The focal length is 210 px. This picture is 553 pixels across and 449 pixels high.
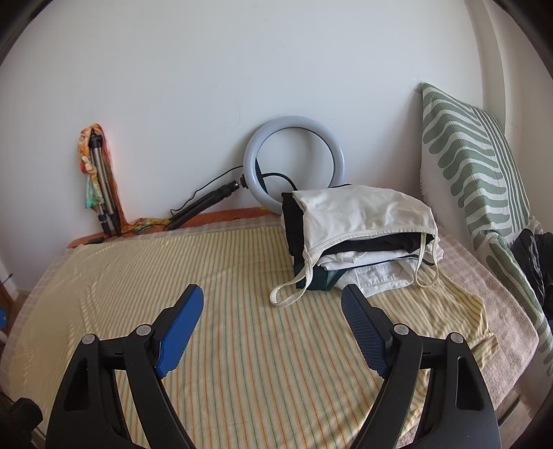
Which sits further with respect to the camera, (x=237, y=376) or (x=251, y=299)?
(x=251, y=299)

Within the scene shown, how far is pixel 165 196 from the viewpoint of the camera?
0.537 meters

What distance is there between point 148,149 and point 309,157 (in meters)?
0.436

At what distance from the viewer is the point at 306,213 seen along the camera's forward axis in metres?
0.318

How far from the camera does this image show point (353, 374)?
18.3cm

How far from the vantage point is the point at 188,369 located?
203 mm

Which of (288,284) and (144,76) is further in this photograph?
(144,76)

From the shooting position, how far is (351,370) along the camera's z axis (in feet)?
0.617

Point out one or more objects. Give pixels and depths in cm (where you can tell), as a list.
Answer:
- green-patterned pillow [474,165]
- ring light [294,162]
- striped yellow sheet [242,328]: 25.6 cm

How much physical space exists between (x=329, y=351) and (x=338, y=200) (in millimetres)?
263

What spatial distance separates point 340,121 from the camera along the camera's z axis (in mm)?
503

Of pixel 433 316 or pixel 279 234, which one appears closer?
pixel 433 316

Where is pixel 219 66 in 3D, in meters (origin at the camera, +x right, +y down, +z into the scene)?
(-0.131, -0.395, 0.390)

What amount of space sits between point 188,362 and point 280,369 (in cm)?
11.5

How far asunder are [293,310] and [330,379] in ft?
0.376

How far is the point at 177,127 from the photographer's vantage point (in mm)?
452

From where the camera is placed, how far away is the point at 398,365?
0.159ft

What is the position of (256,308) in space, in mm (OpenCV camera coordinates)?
(-24, 113, 285)
